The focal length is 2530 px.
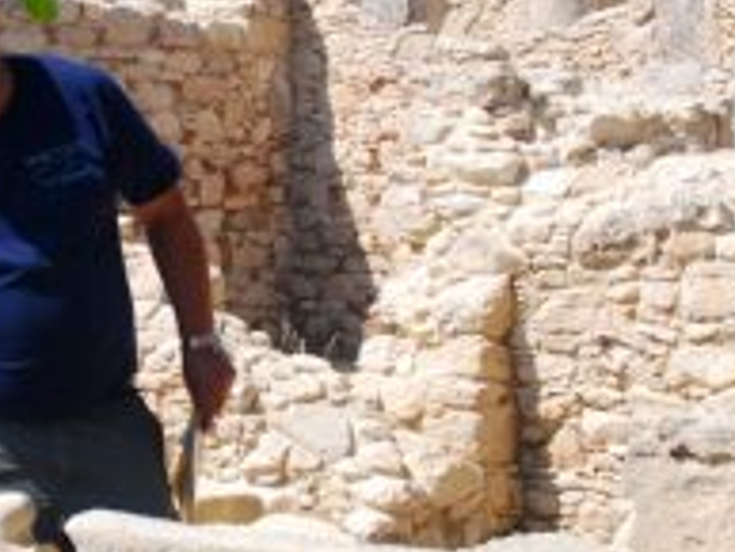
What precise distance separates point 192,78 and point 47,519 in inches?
312

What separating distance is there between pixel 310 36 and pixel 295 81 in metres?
0.27

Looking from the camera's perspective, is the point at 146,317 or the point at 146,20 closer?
the point at 146,317

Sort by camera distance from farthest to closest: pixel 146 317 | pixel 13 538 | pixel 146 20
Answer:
pixel 146 20 > pixel 146 317 > pixel 13 538

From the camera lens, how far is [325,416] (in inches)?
361

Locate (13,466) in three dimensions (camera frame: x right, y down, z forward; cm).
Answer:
(-76, 41, 539)

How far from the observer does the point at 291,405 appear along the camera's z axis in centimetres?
919

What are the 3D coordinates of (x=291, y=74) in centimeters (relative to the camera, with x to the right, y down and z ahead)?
(-42, -111, 1392)

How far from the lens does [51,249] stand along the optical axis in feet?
17.5

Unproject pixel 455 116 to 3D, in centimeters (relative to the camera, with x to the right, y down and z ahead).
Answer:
(41, -76, 1201)

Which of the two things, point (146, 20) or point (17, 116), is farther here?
point (146, 20)

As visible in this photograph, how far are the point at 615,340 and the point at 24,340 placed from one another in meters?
4.79

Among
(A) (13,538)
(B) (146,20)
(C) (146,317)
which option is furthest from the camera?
(B) (146,20)

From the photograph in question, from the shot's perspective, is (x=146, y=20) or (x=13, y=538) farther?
(x=146, y=20)

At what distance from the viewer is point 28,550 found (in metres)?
4.86

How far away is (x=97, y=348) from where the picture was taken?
5.40m

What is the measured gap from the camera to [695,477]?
6.80 meters

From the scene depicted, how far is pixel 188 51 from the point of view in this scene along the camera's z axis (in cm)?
1308

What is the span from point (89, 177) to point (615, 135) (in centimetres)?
626

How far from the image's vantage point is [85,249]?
5.37 m

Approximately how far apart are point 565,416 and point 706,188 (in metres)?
1.04

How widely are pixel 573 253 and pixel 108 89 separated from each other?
4715 mm

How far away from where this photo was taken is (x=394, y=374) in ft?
33.2
